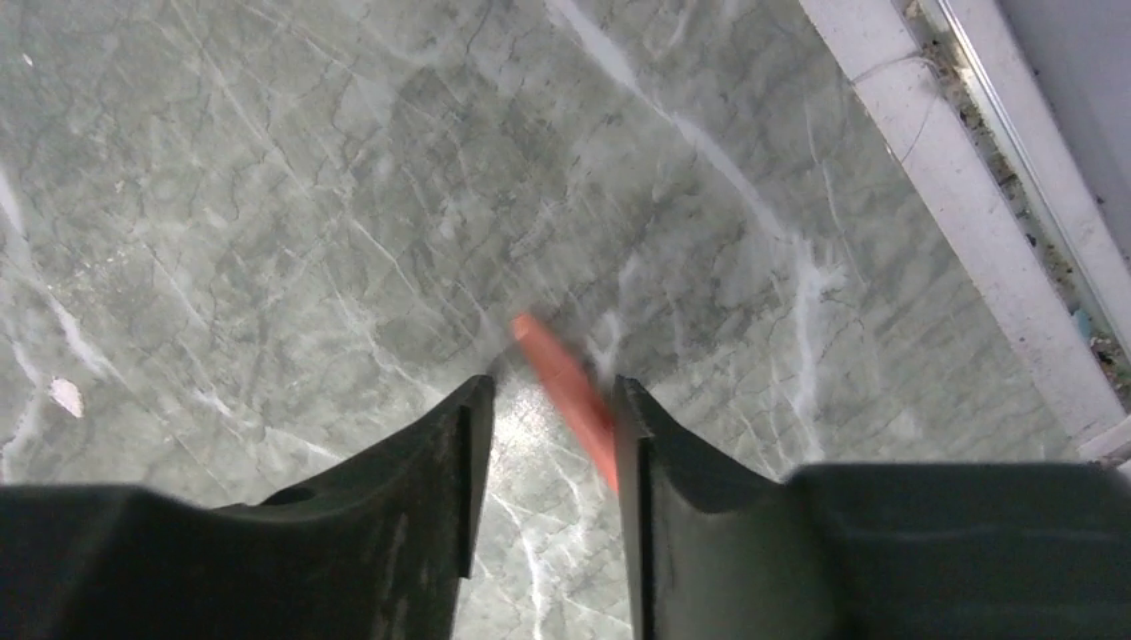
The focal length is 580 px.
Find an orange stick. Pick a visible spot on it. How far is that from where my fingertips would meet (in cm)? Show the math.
Where the fingertips would meet: pixel (553, 390), depth ≈ 14.9 cm
Orange stick: pixel (567, 394), depth ≈ 15.2 cm
Ahead = object depth − fingertip depth = 15.2 − 14.9 = 0.3 cm
Right of the fingertips ≈ 0.3 cm
Down from the fingertips ≈ 0.1 cm
Straight-line distance = √(ahead² + right² + down²) = √(0.3² + 0.3² + 0.1²) = 0.4 cm
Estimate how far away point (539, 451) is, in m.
0.16
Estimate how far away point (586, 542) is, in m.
0.17
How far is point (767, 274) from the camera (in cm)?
14.5
